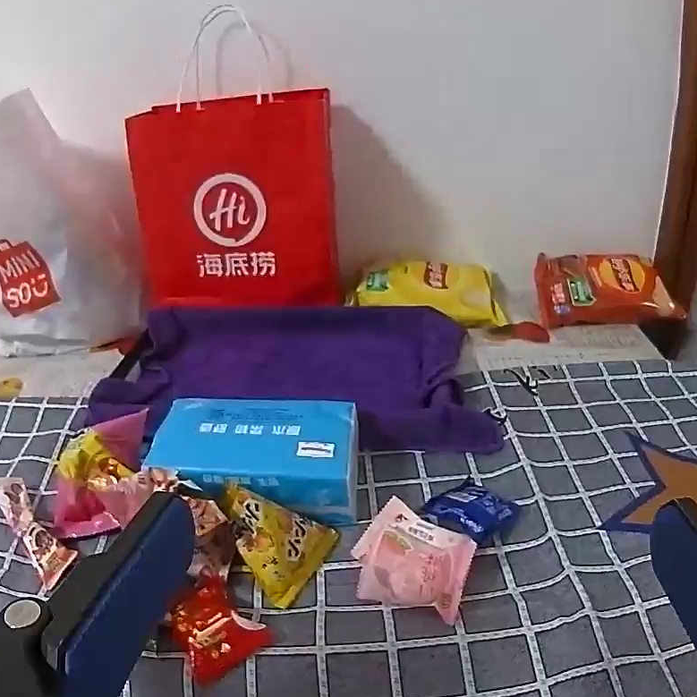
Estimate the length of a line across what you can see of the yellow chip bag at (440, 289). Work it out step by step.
Real size ≈ 15.8 cm
Opposite edges: (366, 276), (495, 299)
Size in the image = √((495 - 366)² + (299 - 276)²) = 131 px
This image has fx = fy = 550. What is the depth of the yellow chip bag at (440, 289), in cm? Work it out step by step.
Depth = focal length · real size / size in the image = 550 · 15.8 / 131 = 66.3 cm
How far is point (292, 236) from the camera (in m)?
0.586
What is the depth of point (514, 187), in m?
0.695
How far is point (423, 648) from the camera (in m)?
0.293
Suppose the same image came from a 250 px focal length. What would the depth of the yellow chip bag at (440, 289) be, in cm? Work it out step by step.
Depth = focal length · real size / size in the image = 250 · 15.8 / 131 = 30.2 cm
